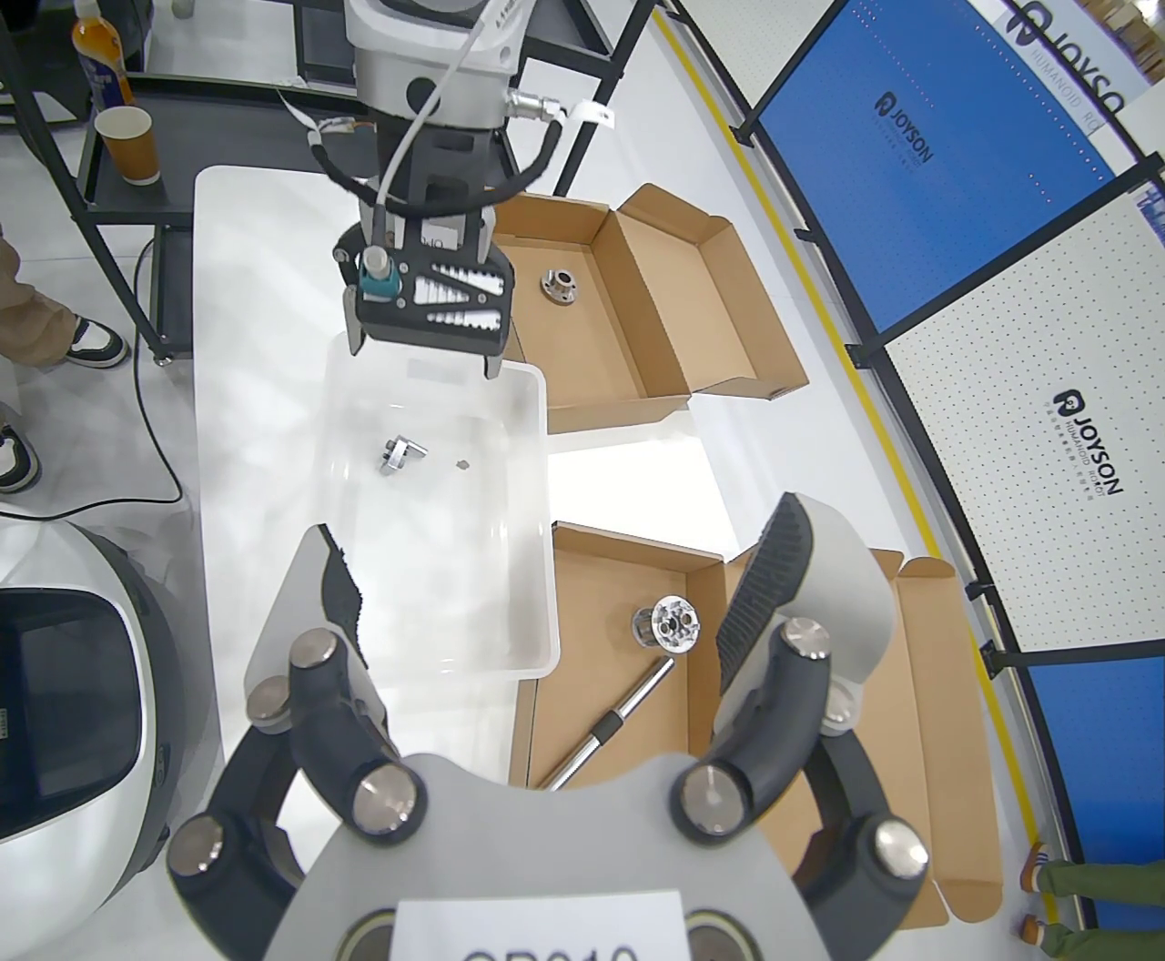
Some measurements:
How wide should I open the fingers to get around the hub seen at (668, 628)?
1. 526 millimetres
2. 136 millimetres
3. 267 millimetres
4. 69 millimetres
4

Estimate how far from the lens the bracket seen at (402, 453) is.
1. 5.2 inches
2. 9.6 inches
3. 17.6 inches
3

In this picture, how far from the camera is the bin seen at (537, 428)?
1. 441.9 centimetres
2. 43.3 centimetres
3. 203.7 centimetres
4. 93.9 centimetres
2

